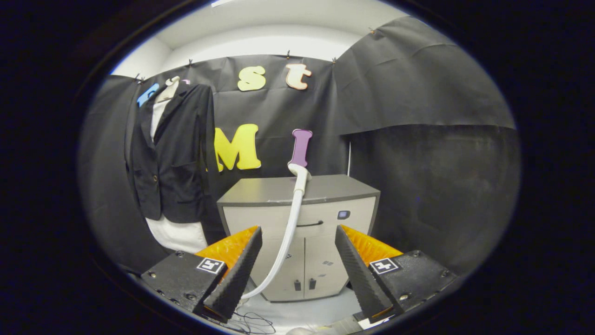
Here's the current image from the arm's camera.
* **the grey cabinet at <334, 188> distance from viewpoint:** 50 cm.
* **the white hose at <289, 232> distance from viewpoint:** 35 cm.
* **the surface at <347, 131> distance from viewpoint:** 85 cm.
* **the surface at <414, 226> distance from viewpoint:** 48 cm.
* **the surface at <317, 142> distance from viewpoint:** 99 cm.
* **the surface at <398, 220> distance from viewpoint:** 58 cm.
